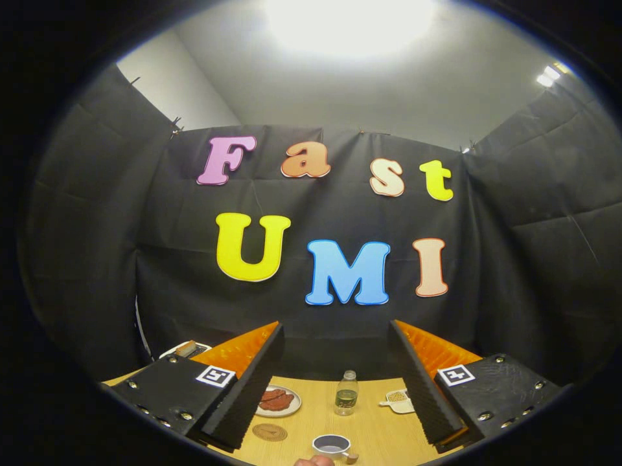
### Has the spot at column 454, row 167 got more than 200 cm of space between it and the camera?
no

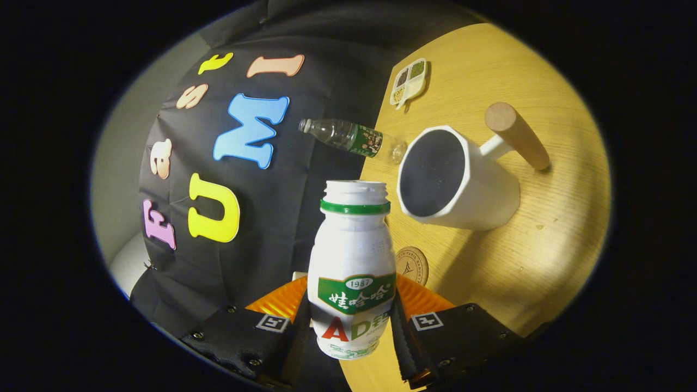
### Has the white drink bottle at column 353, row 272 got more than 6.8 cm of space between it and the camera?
yes

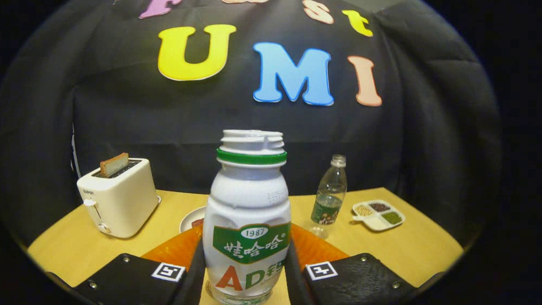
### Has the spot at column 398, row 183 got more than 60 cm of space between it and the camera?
yes

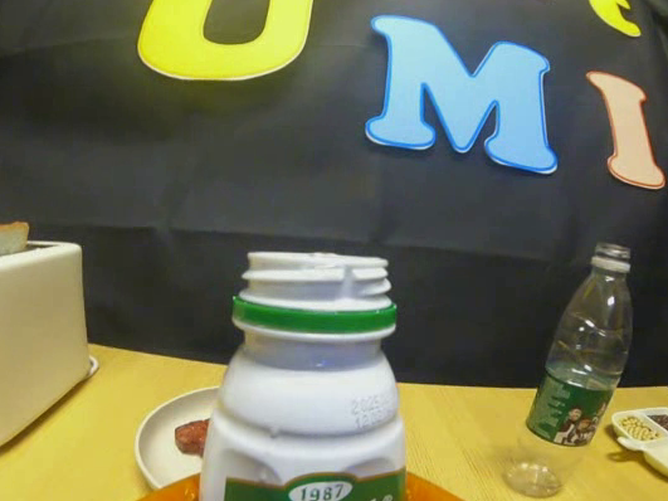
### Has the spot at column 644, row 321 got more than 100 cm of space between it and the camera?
no

